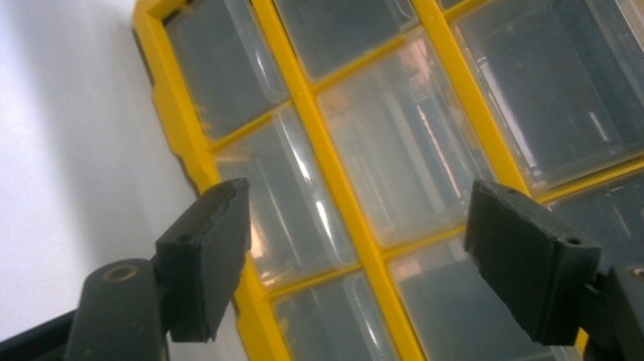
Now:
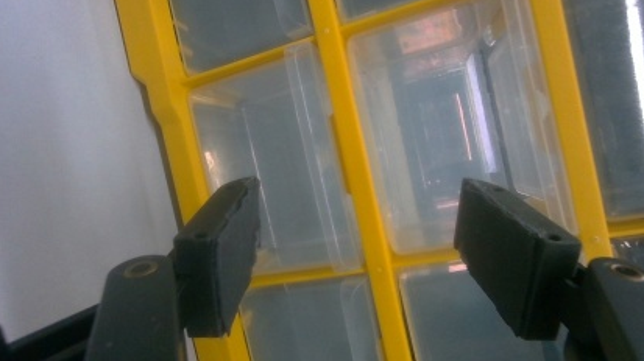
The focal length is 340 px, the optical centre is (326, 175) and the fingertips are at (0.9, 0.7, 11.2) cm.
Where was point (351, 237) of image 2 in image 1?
[345, 242]
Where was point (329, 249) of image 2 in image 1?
[330, 254]
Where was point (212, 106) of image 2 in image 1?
[232, 162]
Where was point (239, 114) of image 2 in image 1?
[254, 164]
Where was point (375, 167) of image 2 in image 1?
[354, 185]
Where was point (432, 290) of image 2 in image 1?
[417, 272]
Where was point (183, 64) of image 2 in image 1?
[205, 136]
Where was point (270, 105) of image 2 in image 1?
[276, 152]
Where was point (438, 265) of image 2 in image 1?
[417, 251]
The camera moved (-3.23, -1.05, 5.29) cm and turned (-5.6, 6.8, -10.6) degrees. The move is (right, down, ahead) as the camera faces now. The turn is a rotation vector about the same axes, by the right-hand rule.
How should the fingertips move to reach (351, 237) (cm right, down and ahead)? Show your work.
Same point in image 1: (345, 242)
Lens distortion: small
Without the rotation = (345, 242) rotated by (5.6, -6.8, 10.6) degrees = (295, 207)
Parallax in x = 295 - 351 = -56 px
Pixels from centre = 295 - 326 = -31 px
Depth = (focal length * move right - pixels from centre * move ahead) / parallax = (340 * (-3.23) - (-31) * 5.29) / (-56) = (-1098.2 - (-163.99)) / (-56) = -934.21 / (-56) = 16.7 cm
Right of the camera = (x - centre x) * depth / focal length = (351 - 326) * 16.7 / 340 = 1.2 cm
Down from the camera = (y - centre y) * depth / focal length = (237 - 175) * 16.7 / 340 = 3.0 cm
From the fingertips = (right, down, depth) - fingertips = (1.2, 3.0, 16.7) - (0.9, 0.7, 11.2) = (0.3, 2.3, 5.5) cm
Would closing now pinch that exact spot? no
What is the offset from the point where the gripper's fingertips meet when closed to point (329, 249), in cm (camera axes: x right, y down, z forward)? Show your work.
Same point in image 1: (330, 254)
Lens distortion: small
Without the rotation = (330, 254) rotated by (5.6, -6.8, 10.6) degrees = (279, 216)
Parallax in x = 279 - 329 = -50 px
Pixels from centre = 279 - 326 = -47 px
Depth = (focal length * move right - pixels from centre * move ahead) / parallax = (340 * (-3.23) - (-47) * 5.29) / (-50) = (-1098.2 - (-248.63)) / (-50) = -849.57 / (-50) = 17.0 cm
Right of the camera = (x - centre x) * depth / focal length = (329 - 326) * 17.0 / 340 = 0.1 cm
Down from the camera = (y - centre y) * depth / focal length = (249 - 175) * 17.0 / 340 = 3.7 cm
From the fingertips = (right, down, depth) - fingertips = (0.1, 3.7, 17.0) - (0.9, 0.7, 11.2) = (-0.8, 3.0, 5.8) cm
Would closing now pinch that exact spot? no
